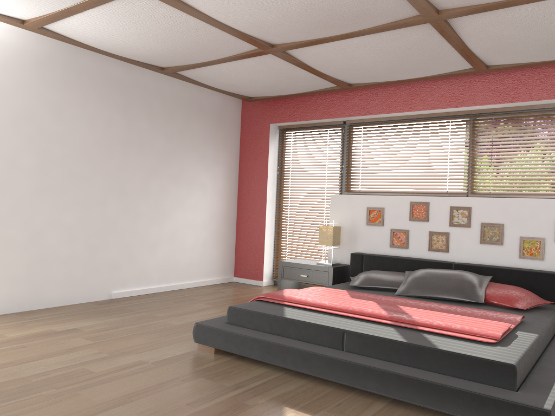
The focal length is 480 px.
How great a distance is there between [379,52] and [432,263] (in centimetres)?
204

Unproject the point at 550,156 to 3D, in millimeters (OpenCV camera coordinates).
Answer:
(2550, -483, 4483)

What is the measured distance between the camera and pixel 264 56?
4345 millimetres

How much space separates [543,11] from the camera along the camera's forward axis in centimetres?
310

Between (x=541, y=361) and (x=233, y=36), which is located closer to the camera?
(x=541, y=361)

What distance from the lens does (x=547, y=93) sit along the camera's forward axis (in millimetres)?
4355

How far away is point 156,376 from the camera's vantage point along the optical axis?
2.78 meters

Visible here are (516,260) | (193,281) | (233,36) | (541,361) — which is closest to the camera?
(541,361)

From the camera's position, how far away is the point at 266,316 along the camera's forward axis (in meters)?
3.17

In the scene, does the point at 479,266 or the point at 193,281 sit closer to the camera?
the point at 479,266

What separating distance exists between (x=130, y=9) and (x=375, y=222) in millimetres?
3177

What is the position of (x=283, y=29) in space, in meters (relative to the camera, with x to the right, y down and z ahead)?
(0.05, -1.33, 3.57)

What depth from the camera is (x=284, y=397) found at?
256 centimetres

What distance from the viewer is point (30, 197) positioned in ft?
14.0

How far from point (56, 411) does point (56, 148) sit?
9.26 feet

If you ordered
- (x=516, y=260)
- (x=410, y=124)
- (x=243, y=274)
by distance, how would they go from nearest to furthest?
(x=516, y=260), (x=410, y=124), (x=243, y=274)

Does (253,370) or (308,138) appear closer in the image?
(253,370)

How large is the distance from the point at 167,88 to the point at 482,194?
3593mm

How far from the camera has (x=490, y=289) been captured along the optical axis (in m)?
3.91

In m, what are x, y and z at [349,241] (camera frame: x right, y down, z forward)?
(0.80, 0.37, 5.38)

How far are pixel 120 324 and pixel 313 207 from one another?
2853 mm

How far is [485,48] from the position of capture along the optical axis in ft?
12.5

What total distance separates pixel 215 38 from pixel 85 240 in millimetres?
2335
